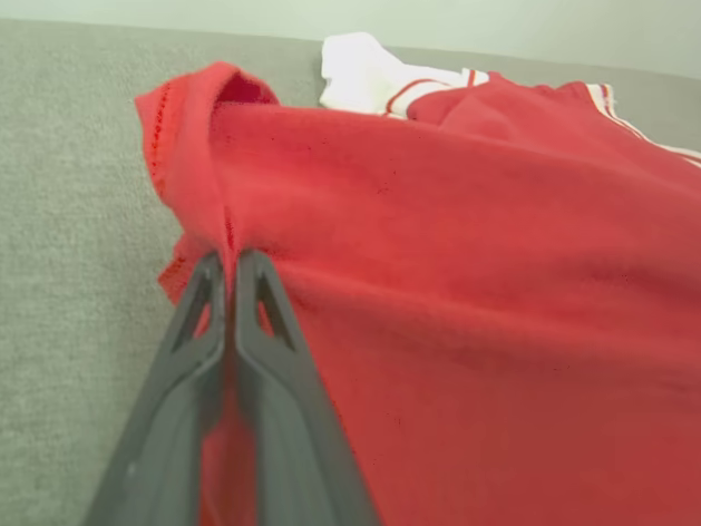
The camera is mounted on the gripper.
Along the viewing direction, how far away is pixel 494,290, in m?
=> 0.170 metres.
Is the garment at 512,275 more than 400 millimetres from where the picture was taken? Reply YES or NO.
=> NO.
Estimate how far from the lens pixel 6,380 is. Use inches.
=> 5.0 inches.
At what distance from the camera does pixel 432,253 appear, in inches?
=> 6.4 inches.
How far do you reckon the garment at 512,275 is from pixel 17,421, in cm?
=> 14.5 centimetres.
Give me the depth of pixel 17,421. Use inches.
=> 4.8 inches.
